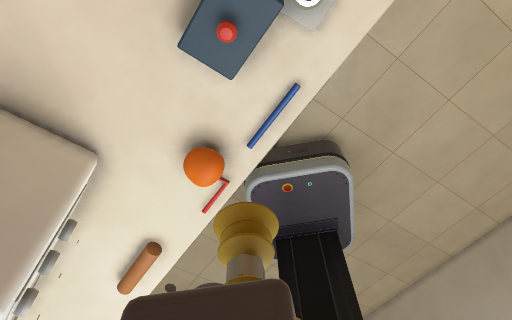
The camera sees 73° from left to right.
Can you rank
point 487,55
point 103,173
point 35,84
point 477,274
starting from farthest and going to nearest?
point 477,274
point 487,55
point 103,173
point 35,84

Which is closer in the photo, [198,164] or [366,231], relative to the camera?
[198,164]

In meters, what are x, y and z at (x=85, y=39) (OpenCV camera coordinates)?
(-0.252, -0.178, 0.515)

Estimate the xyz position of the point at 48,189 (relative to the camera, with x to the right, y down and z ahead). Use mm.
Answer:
(-303, 43, 509)

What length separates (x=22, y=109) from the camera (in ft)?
1.889

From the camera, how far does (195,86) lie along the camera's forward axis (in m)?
0.561

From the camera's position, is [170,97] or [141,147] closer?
[170,97]

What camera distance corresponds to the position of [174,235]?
75.0 centimetres

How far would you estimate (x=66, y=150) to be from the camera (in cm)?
58.2

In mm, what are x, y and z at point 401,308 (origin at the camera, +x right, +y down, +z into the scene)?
(967, 987, 2317)

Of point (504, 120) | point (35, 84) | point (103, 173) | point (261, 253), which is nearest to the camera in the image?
point (261, 253)

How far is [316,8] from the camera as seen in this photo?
48.8 centimetres

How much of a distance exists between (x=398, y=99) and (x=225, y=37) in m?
1.324

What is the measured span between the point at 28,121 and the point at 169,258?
0.400 metres

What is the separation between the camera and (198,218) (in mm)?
724

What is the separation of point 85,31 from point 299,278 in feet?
4.128

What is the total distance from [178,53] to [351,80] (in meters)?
1.132

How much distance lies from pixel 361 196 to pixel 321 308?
734mm

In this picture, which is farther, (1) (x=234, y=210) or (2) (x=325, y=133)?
(2) (x=325, y=133)

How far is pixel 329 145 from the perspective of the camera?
1.597 metres

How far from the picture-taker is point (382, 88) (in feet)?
5.044

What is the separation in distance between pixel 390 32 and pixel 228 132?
1.091m

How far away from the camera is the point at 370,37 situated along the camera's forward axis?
55.56 inches
